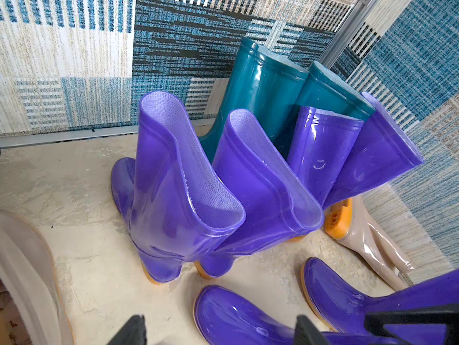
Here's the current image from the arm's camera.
[request] If the hand keeps moving straight where it points, how far until the fingertips are level with the beige boot at (7, 246) (millimeters)?
[reply] 57
[request] How far left/right must the TCP travel to sit in line with the slim purple boot at (325, 132) (millimeters)?
[reply] 193 to the right
[request] How far in front of the end effector tip, along its axis, is the slim purple boot at (325, 132) (millimeters)?
[reply] 376
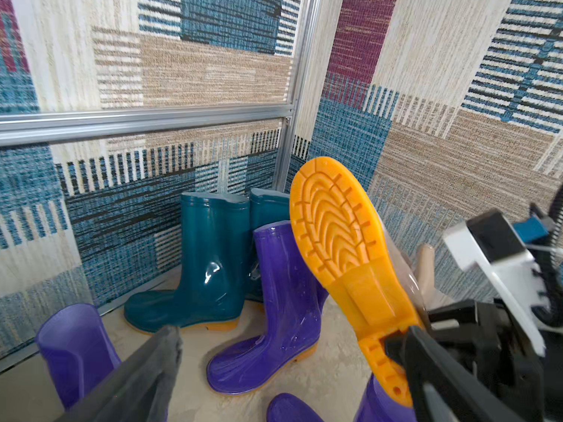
[request] If the hand keeps moving straight where it points, how far until the fingertips are level with the slim purple boot at (380, 412) (millimeters)?
[reply] 68
[request] How far left/right must the TCP travel to sit in line with the tall purple boot at (241, 367) (millimeters)?
[reply] 93 to the left
[request] How far in front of the end effector tip, along its axis, is the tall purple boot at (241, 367) (millimeters)?
[reply] 212
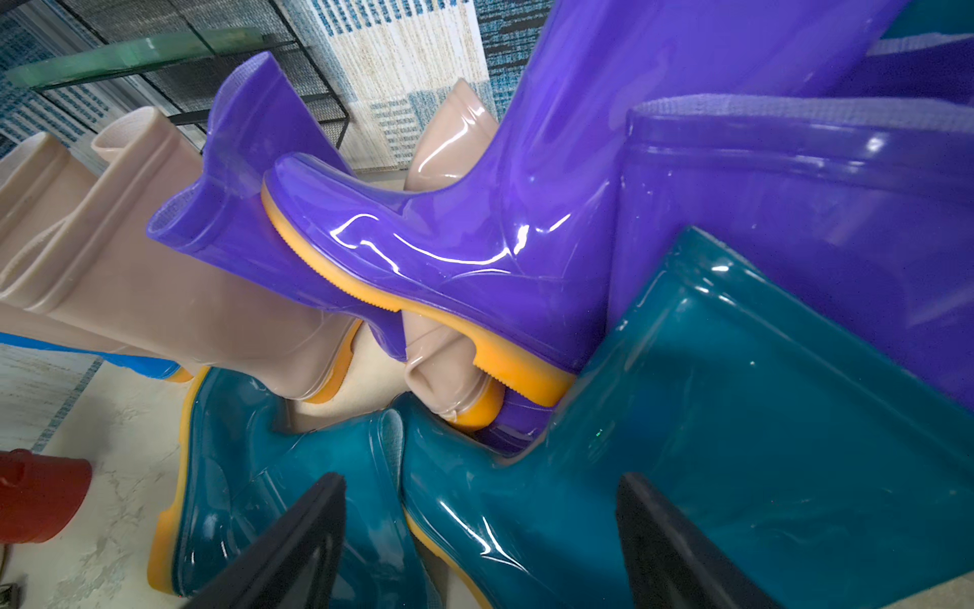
[request] If the hand keeps moving straight where it points, how far until the fingertips are level with the purple boot at (488, 255) (millimeters)?
[reply] 123
[request] How far left/right must the TCP travel to sit in line with the toppled glossy teal boot at (248, 470) (millimeters)?
[reply] 240 to the left
[request] How far in front of the end effector tip, along its axis, is the toppled glossy teal boot at (248, 470) (millimeters)?
[reply] 176
